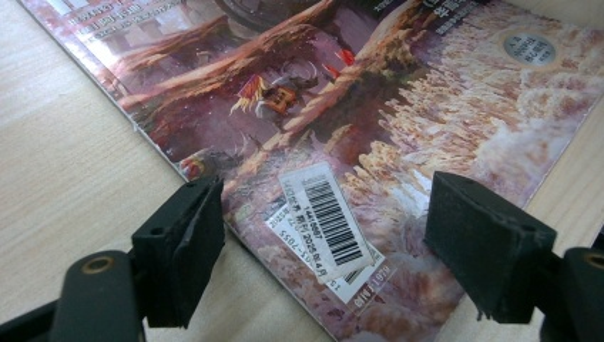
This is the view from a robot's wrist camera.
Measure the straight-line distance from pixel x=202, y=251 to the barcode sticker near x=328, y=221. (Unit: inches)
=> Looks like 1.7 inches.
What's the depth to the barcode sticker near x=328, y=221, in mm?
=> About 103 millimetres from the camera.
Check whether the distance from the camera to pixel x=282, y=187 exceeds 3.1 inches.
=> yes
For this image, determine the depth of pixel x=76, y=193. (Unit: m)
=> Roughly 0.111 metres.
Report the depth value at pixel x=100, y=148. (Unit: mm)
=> The depth is 120 millimetres.
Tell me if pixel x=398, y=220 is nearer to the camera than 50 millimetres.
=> no
